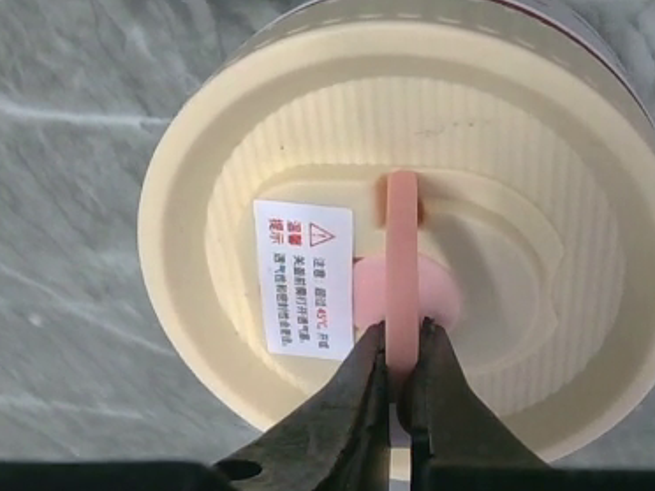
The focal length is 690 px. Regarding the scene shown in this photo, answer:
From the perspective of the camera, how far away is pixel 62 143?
0.224m

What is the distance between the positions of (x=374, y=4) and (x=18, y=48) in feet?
0.425

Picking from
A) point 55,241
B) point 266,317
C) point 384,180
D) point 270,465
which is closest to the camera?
point 270,465

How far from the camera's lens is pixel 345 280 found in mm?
144

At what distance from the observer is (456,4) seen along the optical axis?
12.0 cm

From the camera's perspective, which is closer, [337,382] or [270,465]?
[270,465]

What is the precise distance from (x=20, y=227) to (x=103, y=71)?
7.0 centimetres

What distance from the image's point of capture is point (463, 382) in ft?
0.342

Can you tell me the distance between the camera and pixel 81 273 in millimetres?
251

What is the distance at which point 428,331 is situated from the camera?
135 millimetres

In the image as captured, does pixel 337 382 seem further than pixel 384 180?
No

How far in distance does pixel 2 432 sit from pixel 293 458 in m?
0.271

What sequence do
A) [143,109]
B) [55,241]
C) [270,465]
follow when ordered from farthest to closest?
[55,241] → [143,109] → [270,465]

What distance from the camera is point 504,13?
0.121 metres

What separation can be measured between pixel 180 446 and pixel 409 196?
0.652 feet

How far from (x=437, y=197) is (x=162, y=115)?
0.106 m

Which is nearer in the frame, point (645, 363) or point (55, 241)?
point (645, 363)

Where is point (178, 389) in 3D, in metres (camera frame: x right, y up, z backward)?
(-0.055, -0.055, -0.272)

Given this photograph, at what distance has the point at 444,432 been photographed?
86mm

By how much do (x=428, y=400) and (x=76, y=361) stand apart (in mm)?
210

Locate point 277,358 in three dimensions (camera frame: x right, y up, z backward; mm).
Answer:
(-11, -26, -163)

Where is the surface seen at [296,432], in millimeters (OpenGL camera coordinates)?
(-4, -24, -89)

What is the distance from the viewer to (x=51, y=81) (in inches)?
8.37
